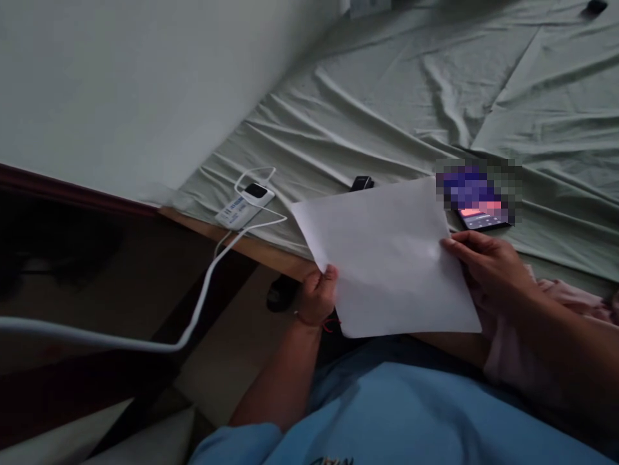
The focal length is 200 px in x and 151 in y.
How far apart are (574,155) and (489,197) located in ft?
0.577

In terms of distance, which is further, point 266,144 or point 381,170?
point 266,144

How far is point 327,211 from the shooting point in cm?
29.5

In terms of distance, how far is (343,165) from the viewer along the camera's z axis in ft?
1.506

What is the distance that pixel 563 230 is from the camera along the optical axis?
8.60 inches

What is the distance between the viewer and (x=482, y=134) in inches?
12.82

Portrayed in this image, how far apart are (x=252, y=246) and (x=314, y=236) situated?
23.4 centimetres

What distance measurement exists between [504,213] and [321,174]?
38.6 cm

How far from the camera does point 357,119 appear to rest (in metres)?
0.501

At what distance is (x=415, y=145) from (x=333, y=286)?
41.0 cm

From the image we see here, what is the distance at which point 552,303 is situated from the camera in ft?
0.529

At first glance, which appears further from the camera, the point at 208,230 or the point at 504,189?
the point at 208,230

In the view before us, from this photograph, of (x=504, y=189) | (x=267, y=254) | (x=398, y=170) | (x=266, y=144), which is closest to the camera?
(x=504, y=189)

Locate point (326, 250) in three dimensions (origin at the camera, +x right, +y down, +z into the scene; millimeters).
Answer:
(26, 37, 312)

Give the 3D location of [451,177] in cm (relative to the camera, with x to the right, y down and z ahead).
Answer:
(25.4, -13.3, 31.5)

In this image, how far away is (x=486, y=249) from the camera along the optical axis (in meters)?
0.214

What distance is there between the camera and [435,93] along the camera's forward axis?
0.417m

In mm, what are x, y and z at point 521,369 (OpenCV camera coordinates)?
(268, 236, 194)

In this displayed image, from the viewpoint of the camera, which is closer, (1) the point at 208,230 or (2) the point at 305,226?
(2) the point at 305,226

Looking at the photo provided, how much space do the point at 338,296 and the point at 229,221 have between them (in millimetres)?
340

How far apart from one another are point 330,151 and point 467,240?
40.3 centimetres

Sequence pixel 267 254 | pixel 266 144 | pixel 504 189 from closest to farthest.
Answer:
pixel 504 189 → pixel 267 254 → pixel 266 144

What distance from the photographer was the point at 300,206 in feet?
0.994
